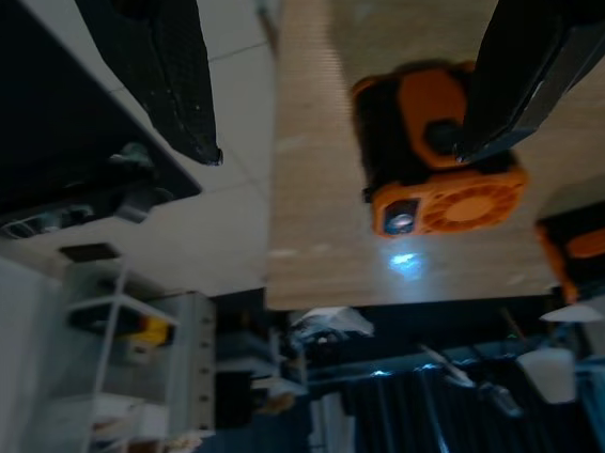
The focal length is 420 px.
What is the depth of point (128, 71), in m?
0.073
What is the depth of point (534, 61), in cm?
7.3
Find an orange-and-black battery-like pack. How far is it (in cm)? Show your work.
Position in the image: (409, 110)
Opposite edges: (429, 65), (451, 231)
Size in pixels = sqrt((451 - 429)^2 + (231 - 65)^2) = 167 px
Real size: about 9.4 cm
Distance from the camera = focal length * real size / size in pixels = 420 * 9.4 / 167 = 23.6 cm
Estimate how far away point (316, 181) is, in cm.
32.7
